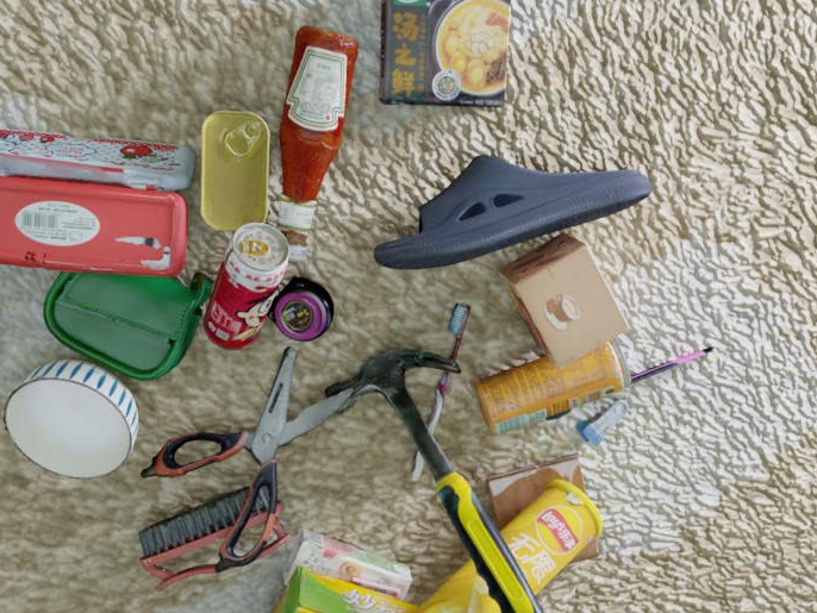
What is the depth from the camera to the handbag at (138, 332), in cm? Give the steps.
Edges: (42, 310), (203, 311)
Physical size across the view ≈ 14.7 cm
Apparent size = √((203 − 42)² + (311 − 310)²) = 161 px
Focal length ≈ 1090 px
Depth = focal length × physical size / apparent size = 1090 × 14.7 / 161 = 99.5 cm
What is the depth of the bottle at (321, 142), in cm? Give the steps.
Edges: (333, 32), (292, 261)
Physical size across the view ≈ 21.1 cm
Apparent size = √((333 − 292)² + (261 − 32)²) = 233 px
Depth = focal length × physical size / apparent size = 1090 × 21.1 / 233 = 98.7 cm
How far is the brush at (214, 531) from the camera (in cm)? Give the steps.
Edges: (143, 568), (279, 522)
Physical size across the view ≈ 14.0 cm
Apparent size = √((279 − 143)² + (568 − 522)²) = 144 px
Depth = focal length × physical size / apparent size = 1090 × 14.0 / 144 = 106.0 cm
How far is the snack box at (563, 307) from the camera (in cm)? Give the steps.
Edges: (536, 247), (592, 351)
Physical size across the view ≈ 11.2 cm
Apparent size = √((592 − 536)² + (351 − 247)²) = 118 px
Depth = focal length × physical size / apparent size = 1090 × 11.2 / 118 = 103.5 cm
